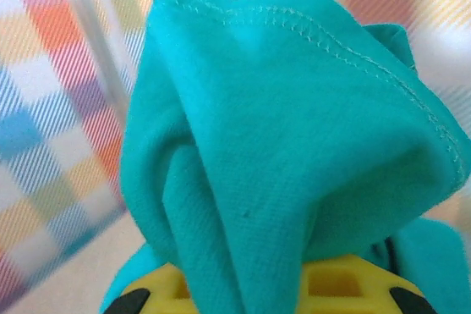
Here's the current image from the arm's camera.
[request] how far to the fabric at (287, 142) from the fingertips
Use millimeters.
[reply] 45
